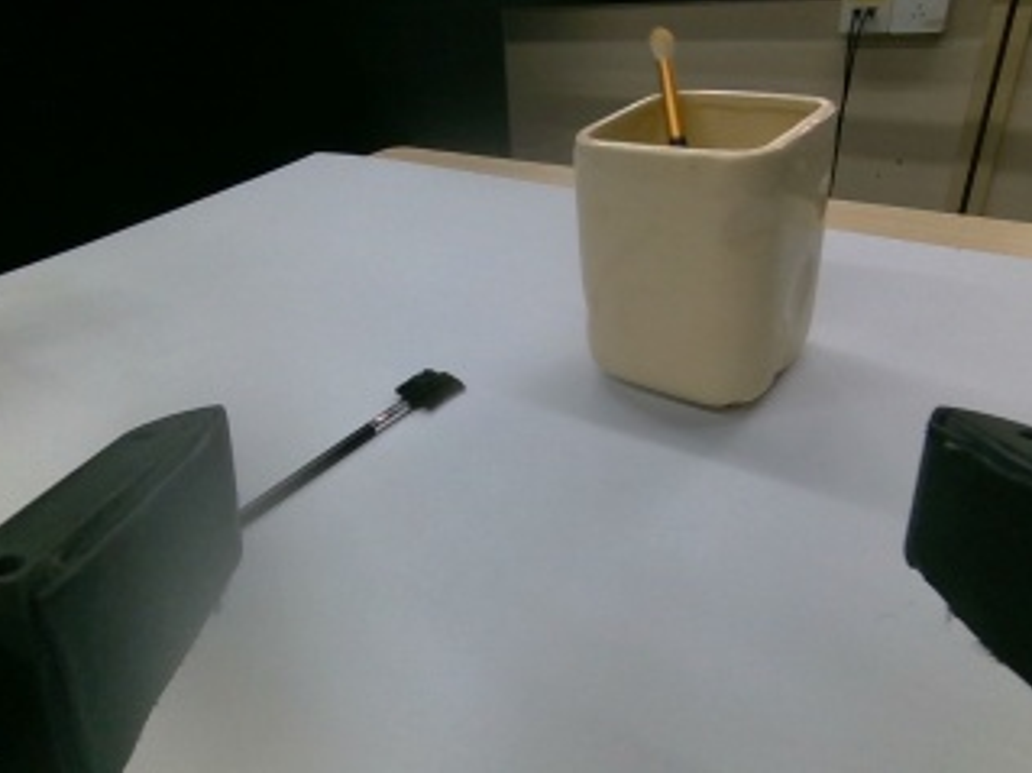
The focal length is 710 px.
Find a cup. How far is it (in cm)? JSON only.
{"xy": [703, 240], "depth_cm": 25.1}
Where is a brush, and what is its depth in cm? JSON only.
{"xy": [357, 431], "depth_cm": 31.3}
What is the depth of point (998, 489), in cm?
7.1
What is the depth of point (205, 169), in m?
1.059
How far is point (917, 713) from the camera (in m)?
0.182
